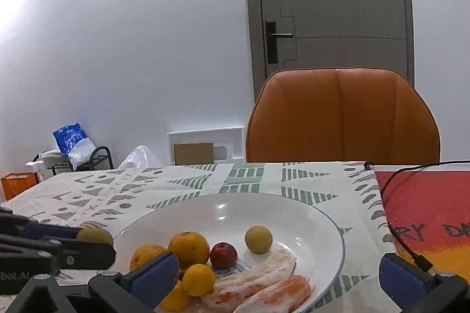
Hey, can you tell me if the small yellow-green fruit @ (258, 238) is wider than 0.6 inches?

yes

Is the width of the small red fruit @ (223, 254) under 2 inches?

yes

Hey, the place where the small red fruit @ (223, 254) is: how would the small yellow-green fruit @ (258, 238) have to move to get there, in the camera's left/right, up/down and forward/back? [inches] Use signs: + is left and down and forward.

1.2, 0.4, -0.8

